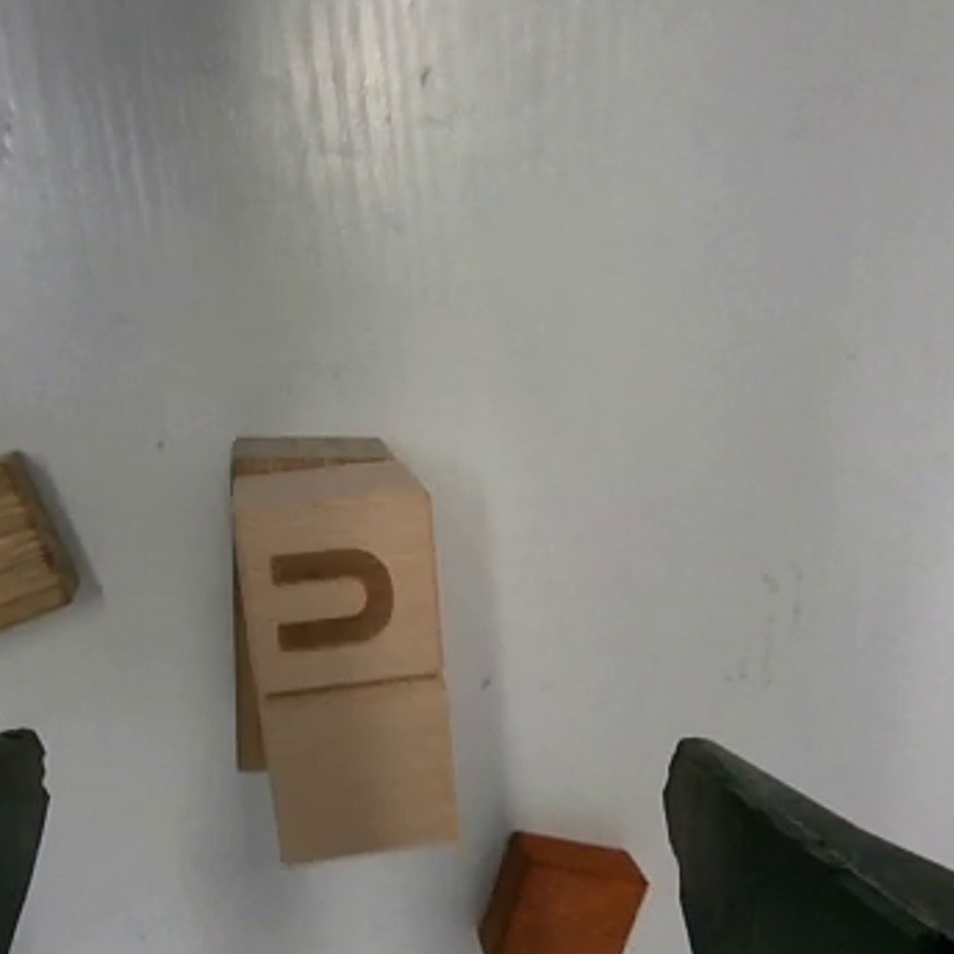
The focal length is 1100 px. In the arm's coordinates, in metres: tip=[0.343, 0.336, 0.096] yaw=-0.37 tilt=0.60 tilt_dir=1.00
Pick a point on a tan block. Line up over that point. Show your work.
Tan block: pixel (364, 752)
Going straight down, the gripper lands at: (340, 702)
Offset right in the image: about 0.005 m
Offset up in the image: about -0.009 m
Image right, in the arm's axes = (cos(yaw), sin(yaw)) = (cos(-0.37), sin(-0.37)) = (0.932, -0.362)
Image up, in the arm's axes = (-sin(yaw), cos(yaw)) = (0.362, 0.932)
Move = offset right * image right + offset up * image up = 0.005 * (0.932, -0.362) + (-0.009) * (0.362, 0.932) = (0.001, -0.010) m
New position = tip + move = (0.343, 0.336) + (0.001, -0.010) = (0.344, 0.326) m
Distance to move = sqrt(0.001^2 + (-0.010)^2) = 0.010 m
Lined up before moving (within 0.02 m)? 0.010 < 0.02, so yes
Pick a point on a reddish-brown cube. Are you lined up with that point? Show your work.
Reddish-brown cube: pixel (564, 908)
Going straight down, the gripper lands at: (340, 702)
Offset right in the image: about 0.052 m
Offset up in the image: about -0.069 m
Image right, in the arm's axes = (cos(yaw), sin(yaw)) = (cos(-0.37), sin(-0.37)) = (0.932, -0.362)
Image up, in the arm's axes = (-sin(yaw), cos(yaw)) = (0.362, 0.932)
Move = offset right * image right + offset up * image up = 0.052 * (0.932, -0.362) + (-0.069) * (0.362, 0.932) = (0.023, -0.083) m
New position = tip + move = (0.343, 0.336) + (0.023, -0.083) = (0.366, 0.253) m
Distance to move = sqrt(0.023^2 + (-0.083)^2) = 0.086 m
Lined up (within 0.02 m)? 0.086 >= 0.02, so no
